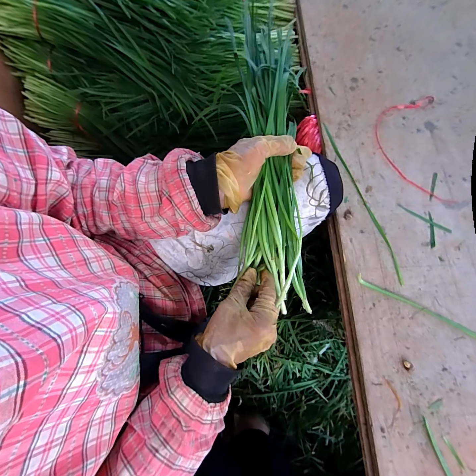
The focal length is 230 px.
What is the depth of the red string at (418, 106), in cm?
41.4
